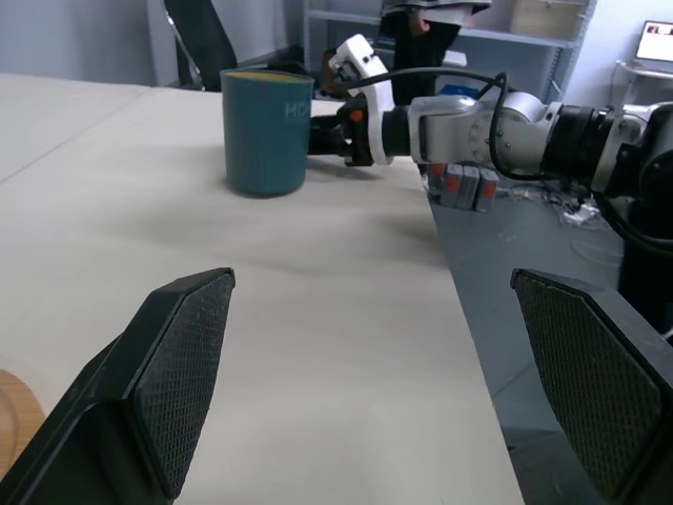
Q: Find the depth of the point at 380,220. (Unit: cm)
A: 37.4 cm.
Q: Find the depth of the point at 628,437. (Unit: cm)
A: 6.2 cm.
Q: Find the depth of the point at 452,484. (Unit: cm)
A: 18.2 cm.
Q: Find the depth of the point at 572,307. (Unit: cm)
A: 7.7 cm.
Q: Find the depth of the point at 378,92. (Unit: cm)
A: 39.9 cm.
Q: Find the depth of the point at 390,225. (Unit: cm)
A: 36.8 cm.
